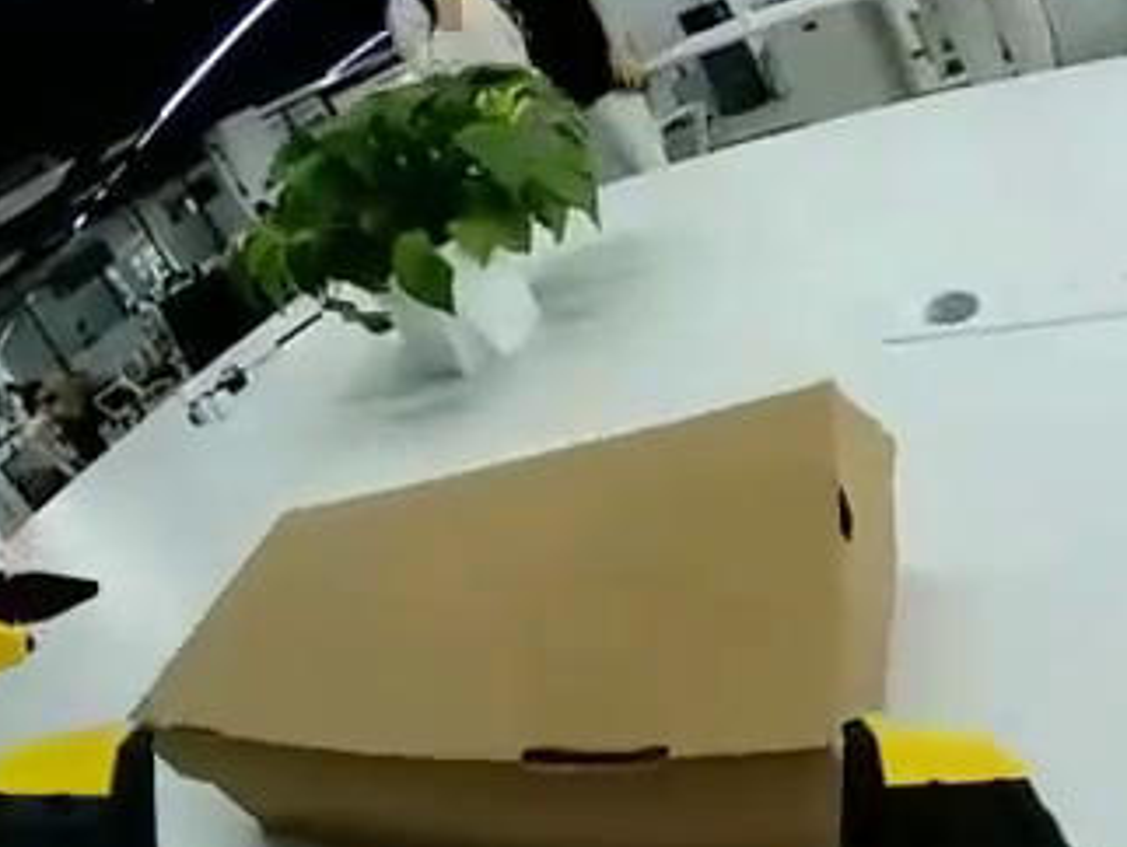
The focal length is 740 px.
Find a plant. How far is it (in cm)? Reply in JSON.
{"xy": [439, 215], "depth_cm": 61.7}
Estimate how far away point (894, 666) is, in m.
0.23
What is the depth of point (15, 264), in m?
5.12
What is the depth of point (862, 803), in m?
0.07
